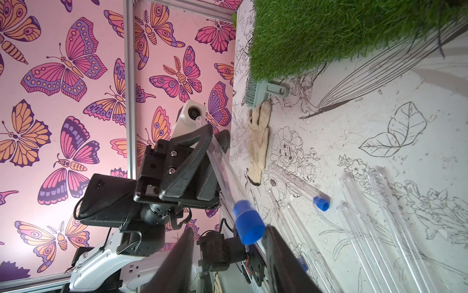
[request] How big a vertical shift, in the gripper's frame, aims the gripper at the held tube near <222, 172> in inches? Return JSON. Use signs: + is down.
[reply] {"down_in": -0.4}
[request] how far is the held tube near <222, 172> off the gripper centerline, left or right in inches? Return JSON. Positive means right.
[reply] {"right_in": -0.3}
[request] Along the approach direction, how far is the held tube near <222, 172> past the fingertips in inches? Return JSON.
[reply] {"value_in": 1.7}
